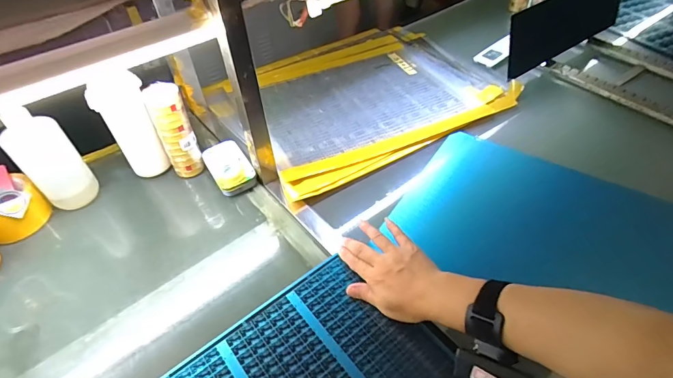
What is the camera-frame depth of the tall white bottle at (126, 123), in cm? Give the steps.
Edge pixels: (107, 72), (144, 177)
Real size across the view ~ 18.6 cm
Apparent size = sqrt((144 - 107)**2 + (177 - 72)**2) = 111 px
Focal length ~ 380 px
Distance = focal length * real size / apparent size = 380 * 18.6 / 111 = 63.7 cm
